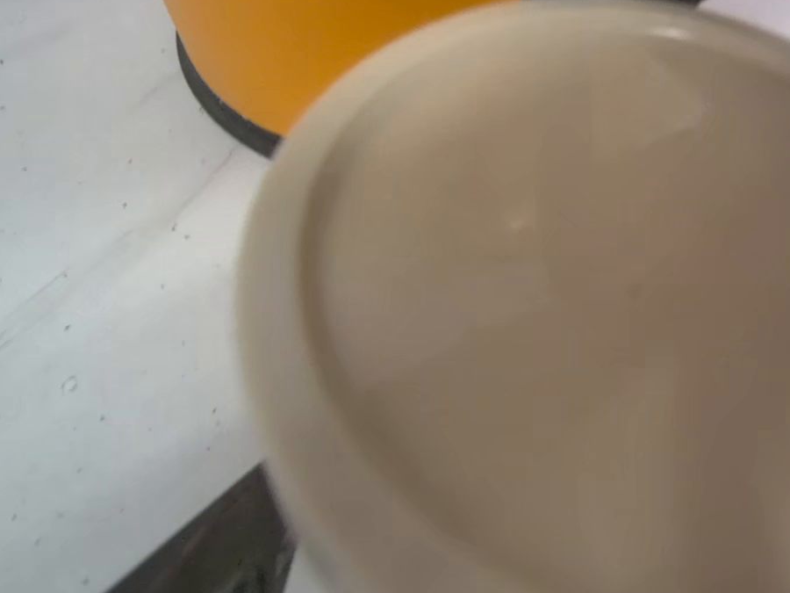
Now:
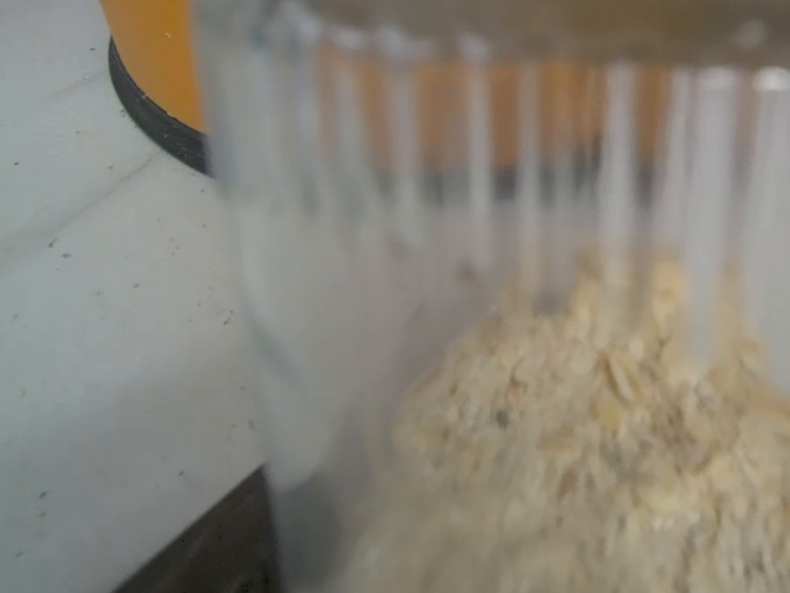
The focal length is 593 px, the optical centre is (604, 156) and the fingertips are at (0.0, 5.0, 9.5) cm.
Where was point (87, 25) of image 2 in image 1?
[154, 25]
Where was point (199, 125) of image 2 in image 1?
[269, 125]
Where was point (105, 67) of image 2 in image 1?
[177, 67]
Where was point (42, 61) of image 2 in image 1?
[125, 65]
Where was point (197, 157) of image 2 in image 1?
[268, 151]
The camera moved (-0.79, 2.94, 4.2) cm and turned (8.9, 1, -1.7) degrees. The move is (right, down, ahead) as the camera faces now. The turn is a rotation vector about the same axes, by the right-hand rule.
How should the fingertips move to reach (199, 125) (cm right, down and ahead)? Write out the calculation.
In image 1: (269, 125)
Lens distortion: small
Corrected for the turn = (269, 125) rotated by (-8.9, -1, 1.7) degrees = (254, 207)
Parallax in y = 207 − 125 = 82 px
Pixels from centre = 207 − 156 = 51 px
Depth = (focal length × move down − pixels from centre × move ahead) / parallax = (593 × 2.94 − 51 × 4.2) / 82 = (1743.42 − 214.2) / 82 = 1529.22 / 82 = 18.6 cm
Right of the camera = (x − centre x) × depth / focal length = (199 − 604) × 18.6 / 593 = -12.7 cm
Down from the camera = (y − centre y) × depth / focal length = (125 − 156) × 18.6 / 593 = -1.0 cm
From the fingertips = (right, down, depth) − fingertips = (-12.7, -1.0, 18.6) − (0.0, 5.0, 9.5) = (-12.7, -6.0, 9.1) cm
If I closed now, would that point be between the fingertips? no
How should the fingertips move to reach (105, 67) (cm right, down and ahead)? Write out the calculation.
In image 1: (177, 67)
Lens distortion: small
Corrected for the turn = (177, 67) rotated by (-8.9, -1, 1.7) degrees = (168, 146)
Parallax in y = 146 − 67 = 79 px
Pixels from centre = 146 − 156 = -10 px
Depth = (focal length × move down − pixels from centre × move ahead) / parallax = (593 × 2.94 − (-10) × 4.2) / 79 = (1743.42 − (-42)) / 79 = 1785.42 / 79 = 22.6 cm
Right of the camera ≈ -19.1 cm
Down from the camera ≈ -3.2 cm
From the fingertips = (right, down, depth) − fingertips = (-19.1, -3.2, 22.6) − (0.0, 5.0, 9.5) = (-19.1, -8.2, 13.1) cm
If I closed now, would that point be between the fingertips? no
